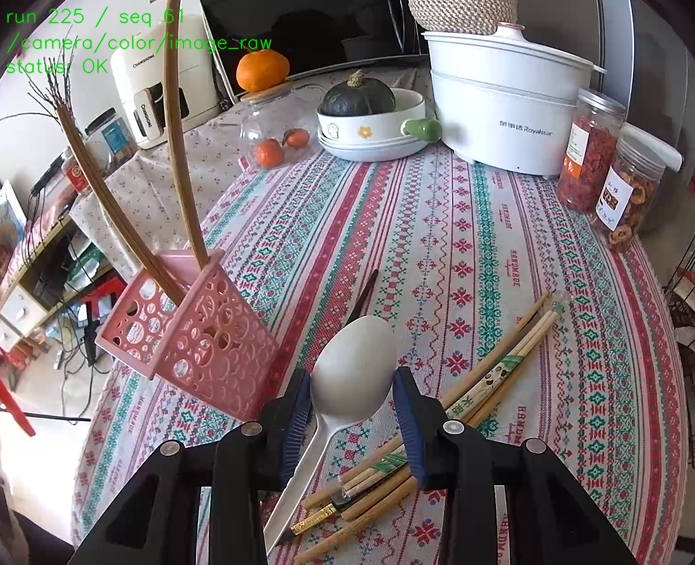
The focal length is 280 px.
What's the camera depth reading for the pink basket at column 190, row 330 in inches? Approximately 4.8 in.
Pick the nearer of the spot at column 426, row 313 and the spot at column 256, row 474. The spot at column 256, row 474.
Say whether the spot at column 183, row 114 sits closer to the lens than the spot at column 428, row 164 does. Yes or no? No.
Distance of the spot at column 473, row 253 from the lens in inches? 9.0 in, roughly.
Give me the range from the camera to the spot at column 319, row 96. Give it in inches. The depth is 15.3 in.
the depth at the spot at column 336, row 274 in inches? The spot at column 336, row 274 sits about 9.5 in away.
